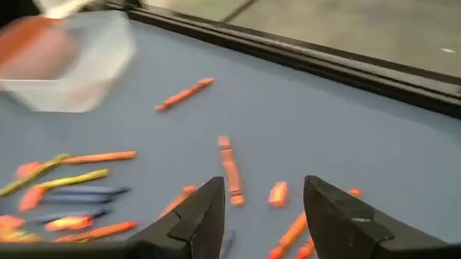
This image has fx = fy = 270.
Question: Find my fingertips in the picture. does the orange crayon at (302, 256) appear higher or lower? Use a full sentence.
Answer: The orange crayon at (302, 256) is lower in the picture.

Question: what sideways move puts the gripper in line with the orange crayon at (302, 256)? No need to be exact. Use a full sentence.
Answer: The lateral move that lines the hand up with the orange crayon at (302, 256) is 4 centimeters to the right.

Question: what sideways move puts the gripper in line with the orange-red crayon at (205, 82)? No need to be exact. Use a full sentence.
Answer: The lateral move that lines the hand up with the orange-red crayon at (205, 82) is 6 centimeters to the left.

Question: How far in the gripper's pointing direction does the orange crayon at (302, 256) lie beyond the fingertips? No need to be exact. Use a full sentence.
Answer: Only counting the approach direction, the orange crayon at (302, 256) is forward of the fingertip plane by 8 centimeters.

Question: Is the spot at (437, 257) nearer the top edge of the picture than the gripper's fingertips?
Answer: No.

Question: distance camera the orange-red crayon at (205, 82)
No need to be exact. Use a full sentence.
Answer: The camera is separated from the orange-red crayon at (205, 82) by 39 centimeters.

